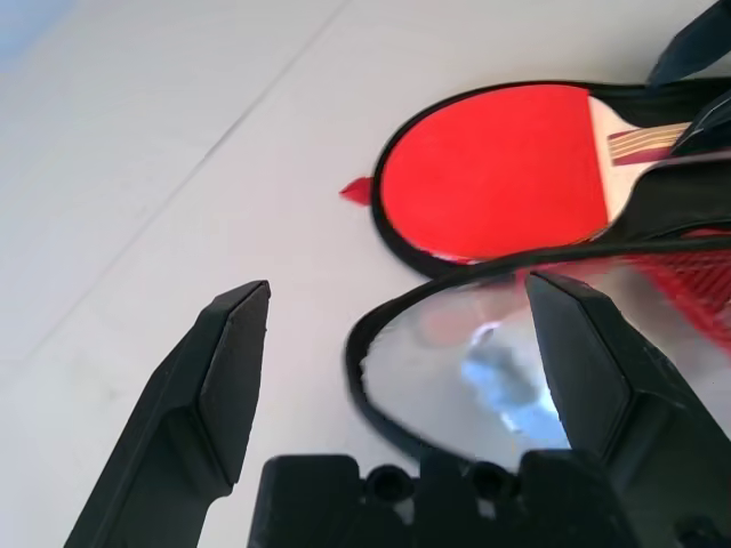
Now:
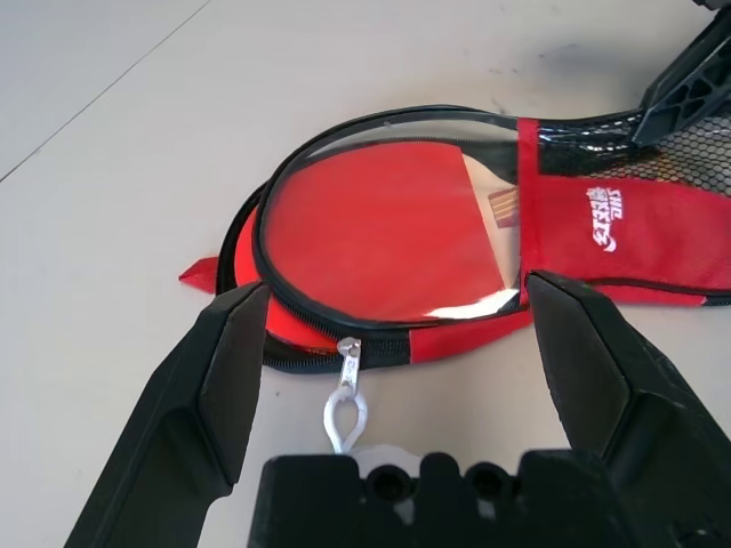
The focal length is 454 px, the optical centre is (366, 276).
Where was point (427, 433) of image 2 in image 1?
hidden
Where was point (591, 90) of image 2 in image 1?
out of view
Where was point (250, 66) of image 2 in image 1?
[431, 25]
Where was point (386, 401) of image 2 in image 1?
hidden
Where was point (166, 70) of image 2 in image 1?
[356, 33]
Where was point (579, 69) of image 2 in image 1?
out of view
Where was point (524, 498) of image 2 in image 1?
on the gripper
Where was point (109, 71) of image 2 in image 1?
[308, 38]
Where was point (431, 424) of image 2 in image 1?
hidden
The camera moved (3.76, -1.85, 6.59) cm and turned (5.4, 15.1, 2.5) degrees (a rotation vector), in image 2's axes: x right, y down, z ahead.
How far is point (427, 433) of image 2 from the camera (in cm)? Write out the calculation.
In image 1: hidden, so can't triangulate
Depth ≈ 21.5 cm
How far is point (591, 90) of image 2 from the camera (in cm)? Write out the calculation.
In image 1: out of view, so can't triangulate
Depth ≈ 34.1 cm
